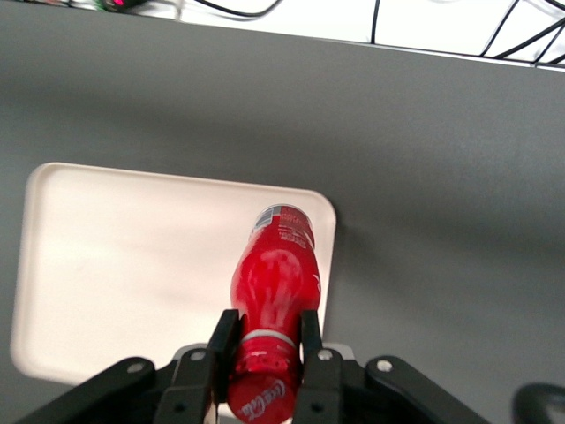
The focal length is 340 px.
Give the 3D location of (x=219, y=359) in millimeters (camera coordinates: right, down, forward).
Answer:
(-23, 50, 117)

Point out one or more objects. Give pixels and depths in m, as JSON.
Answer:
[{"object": "tray", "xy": [123, 265], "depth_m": 0.401}, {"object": "bottle", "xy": [274, 278], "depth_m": 0.156}]

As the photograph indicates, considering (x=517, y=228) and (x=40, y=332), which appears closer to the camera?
(x=517, y=228)

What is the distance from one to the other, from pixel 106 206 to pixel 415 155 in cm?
36.1

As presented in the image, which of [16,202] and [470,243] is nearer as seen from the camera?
[470,243]

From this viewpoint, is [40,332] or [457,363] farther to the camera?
[40,332]

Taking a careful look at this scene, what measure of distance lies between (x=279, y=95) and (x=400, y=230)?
202 millimetres

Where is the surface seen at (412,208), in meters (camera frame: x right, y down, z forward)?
(0.138, -0.005, 0.370)

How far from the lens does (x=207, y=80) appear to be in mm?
394

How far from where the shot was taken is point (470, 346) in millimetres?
365

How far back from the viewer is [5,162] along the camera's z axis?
41.8cm

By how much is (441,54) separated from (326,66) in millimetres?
127

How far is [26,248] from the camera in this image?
414 millimetres

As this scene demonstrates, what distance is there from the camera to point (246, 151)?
38.8cm

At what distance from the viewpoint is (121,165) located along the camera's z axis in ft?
1.323

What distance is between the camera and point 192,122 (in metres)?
0.395

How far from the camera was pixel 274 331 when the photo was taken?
131 mm

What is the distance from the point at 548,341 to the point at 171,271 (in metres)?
0.419
